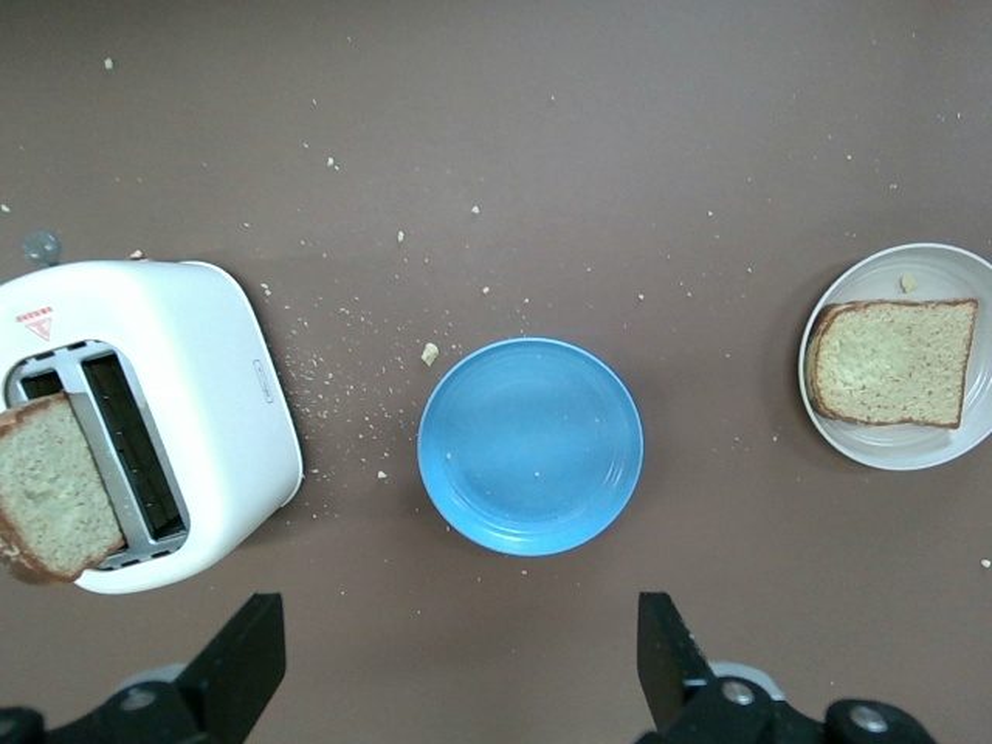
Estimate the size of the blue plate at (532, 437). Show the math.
Real size ≈ 19.7 cm
Edge pixels: (419, 447), (642, 447)
Apparent size = 642 - 419 = 223 px
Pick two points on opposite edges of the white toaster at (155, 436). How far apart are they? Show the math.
Real size ≈ 21.2 cm
Edge pixels: (92, 261), (204, 568)
Apparent size = sqrt((204 - 92)^2 + (568 - 261)^2) = 327 px
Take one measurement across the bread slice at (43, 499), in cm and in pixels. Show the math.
Real size ≈ 10.6 cm
Edge pixels: (9, 411), (74, 579)
Apparent size = sqrt((74 - 9)^2 + (579 - 411)^2) = 180 px
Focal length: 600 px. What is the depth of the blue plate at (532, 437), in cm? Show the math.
Distance from the camera = focal length * real size / apparent size = 600 * 19.7 / 223 = 53.0 cm
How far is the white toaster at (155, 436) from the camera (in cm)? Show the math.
Distance from the camera = focal length * real size / apparent size = 600 * 21.2 / 327 = 38.9 cm
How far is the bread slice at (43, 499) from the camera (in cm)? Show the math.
Distance from the camera = focal length * real size / apparent size = 600 * 10.6 / 180 = 35.3 cm
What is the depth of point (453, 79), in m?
0.502
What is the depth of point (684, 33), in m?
0.496
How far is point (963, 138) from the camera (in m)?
0.506
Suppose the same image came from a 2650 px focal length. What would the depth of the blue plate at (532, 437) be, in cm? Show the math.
Distance from the camera = focal length * real size / apparent size = 2650 * 19.7 / 223 = 234.1 cm
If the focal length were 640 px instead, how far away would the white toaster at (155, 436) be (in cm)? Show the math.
Distance from the camera = focal length * real size / apparent size = 640 * 21.2 / 327 = 41.5 cm
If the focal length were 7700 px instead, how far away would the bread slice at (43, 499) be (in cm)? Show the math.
Distance from the camera = focal length * real size / apparent size = 7700 * 10.6 / 180 = 453.4 cm
